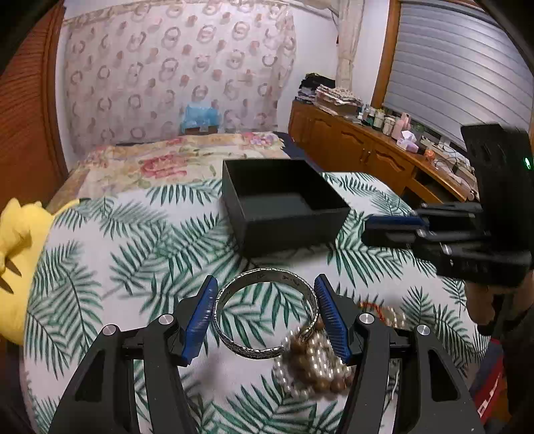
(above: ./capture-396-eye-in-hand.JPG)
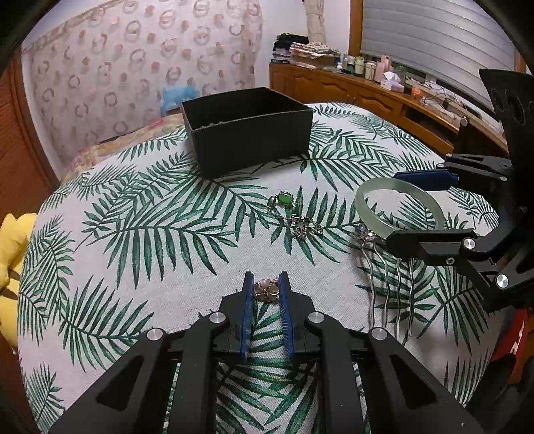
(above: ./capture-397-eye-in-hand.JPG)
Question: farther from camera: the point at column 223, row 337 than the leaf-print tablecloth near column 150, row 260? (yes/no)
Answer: no

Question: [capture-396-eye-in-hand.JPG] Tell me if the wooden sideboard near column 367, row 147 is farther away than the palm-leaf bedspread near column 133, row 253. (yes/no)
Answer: yes

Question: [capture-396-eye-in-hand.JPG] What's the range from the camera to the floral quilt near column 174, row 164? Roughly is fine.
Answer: 95 centimetres

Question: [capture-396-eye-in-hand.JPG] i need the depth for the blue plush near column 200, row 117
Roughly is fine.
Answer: 167 centimetres

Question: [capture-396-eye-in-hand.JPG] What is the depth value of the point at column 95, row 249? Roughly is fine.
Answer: 19 centimetres

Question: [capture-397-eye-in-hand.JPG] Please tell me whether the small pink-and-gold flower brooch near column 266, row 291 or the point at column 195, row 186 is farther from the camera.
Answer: the point at column 195, row 186

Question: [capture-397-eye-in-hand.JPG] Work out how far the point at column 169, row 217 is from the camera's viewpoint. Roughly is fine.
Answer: 17 centimetres

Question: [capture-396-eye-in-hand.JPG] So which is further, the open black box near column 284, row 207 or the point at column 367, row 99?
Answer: the point at column 367, row 99

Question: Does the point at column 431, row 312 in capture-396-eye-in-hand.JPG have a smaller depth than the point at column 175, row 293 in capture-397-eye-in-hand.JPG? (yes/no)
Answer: no

